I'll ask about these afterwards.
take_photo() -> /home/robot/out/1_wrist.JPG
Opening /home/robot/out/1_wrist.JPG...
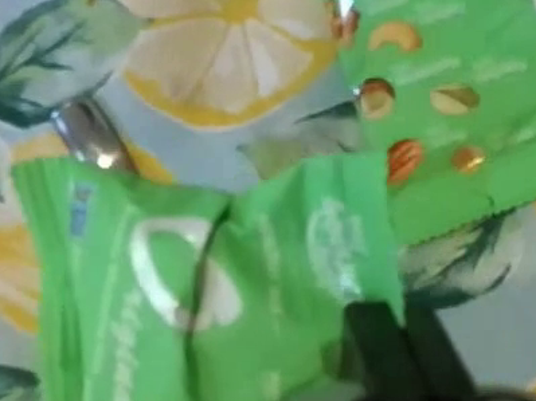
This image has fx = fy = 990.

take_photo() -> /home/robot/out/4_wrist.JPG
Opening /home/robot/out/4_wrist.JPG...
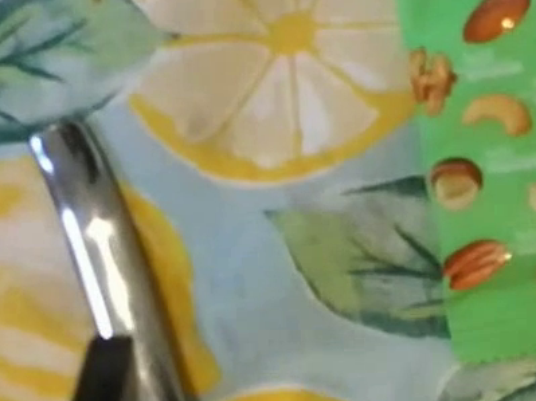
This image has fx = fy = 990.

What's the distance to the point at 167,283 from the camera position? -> 23.0 centimetres
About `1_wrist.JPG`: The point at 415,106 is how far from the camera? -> 26.3 centimetres
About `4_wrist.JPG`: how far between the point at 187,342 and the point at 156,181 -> 3.8 centimetres
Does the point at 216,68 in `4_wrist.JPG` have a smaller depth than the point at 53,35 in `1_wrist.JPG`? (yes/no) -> yes
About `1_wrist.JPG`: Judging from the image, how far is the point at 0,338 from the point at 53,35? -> 9.5 centimetres
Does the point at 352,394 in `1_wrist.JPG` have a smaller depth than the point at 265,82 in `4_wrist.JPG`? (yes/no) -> yes
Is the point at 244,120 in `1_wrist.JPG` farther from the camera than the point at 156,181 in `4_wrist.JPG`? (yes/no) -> yes
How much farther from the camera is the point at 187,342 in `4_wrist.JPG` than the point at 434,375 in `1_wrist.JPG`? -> 8.9 centimetres
